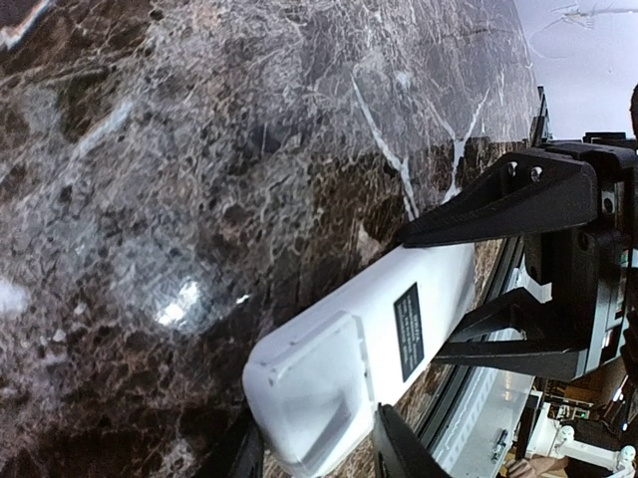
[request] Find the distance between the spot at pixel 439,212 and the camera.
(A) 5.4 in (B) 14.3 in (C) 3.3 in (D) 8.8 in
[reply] A
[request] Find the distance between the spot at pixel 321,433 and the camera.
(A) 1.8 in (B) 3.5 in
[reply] B
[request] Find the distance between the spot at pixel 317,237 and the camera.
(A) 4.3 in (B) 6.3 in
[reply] A
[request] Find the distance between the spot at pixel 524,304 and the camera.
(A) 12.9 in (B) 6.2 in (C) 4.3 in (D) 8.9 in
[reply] B
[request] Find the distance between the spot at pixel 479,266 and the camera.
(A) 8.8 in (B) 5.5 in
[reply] A
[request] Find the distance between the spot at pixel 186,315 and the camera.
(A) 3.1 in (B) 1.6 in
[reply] A
